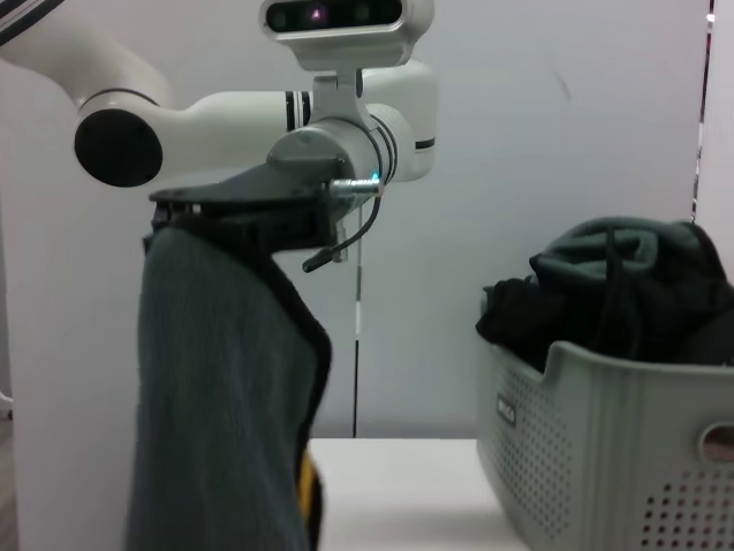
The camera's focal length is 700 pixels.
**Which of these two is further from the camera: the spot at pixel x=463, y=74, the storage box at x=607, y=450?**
spot at pixel x=463, y=74

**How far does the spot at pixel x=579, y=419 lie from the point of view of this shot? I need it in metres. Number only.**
0.494

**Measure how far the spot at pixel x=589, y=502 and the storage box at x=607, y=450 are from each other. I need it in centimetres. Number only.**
4.4

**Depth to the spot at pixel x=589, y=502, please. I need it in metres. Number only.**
0.488

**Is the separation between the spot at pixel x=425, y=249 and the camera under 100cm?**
yes

